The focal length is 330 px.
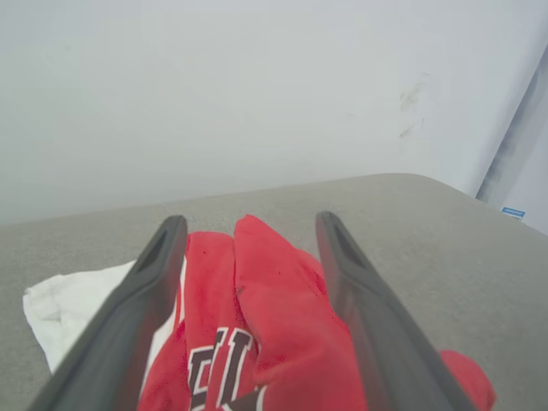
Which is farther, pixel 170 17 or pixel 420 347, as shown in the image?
pixel 170 17

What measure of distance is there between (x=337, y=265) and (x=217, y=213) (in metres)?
0.303

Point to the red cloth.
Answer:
(269, 343)

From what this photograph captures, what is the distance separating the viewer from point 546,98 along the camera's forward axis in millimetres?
886

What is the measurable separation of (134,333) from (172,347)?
0.584ft

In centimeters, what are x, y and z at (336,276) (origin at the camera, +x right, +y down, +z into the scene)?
(1.6, 1.8, 8.4)

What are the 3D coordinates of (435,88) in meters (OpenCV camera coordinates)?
(0.395, -0.288, 0.797)

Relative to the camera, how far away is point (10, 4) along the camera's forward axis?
37.4cm

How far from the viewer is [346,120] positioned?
0.715 meters

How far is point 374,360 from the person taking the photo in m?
0.065

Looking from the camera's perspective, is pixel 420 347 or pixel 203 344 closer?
pixel 420 347

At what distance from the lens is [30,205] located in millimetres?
498

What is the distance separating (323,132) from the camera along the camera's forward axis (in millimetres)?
699

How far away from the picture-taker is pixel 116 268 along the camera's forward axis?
276 mm

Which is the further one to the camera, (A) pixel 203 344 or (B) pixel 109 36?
(B) pixel 109 36

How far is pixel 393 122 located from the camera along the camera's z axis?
2.579 ft

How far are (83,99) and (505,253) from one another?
1.955 ft

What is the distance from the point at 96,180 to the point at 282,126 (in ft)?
1.138
